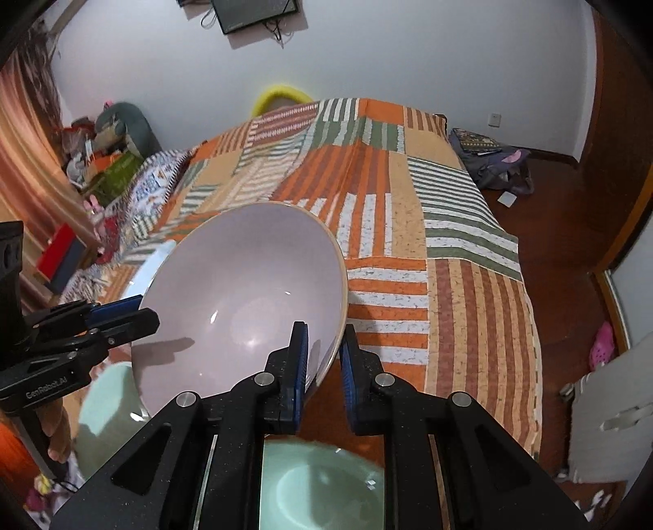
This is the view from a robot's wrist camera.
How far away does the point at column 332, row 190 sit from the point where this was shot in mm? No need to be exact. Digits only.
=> 336
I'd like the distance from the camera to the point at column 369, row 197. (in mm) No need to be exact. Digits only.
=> 301
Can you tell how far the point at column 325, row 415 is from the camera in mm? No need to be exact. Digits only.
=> 164
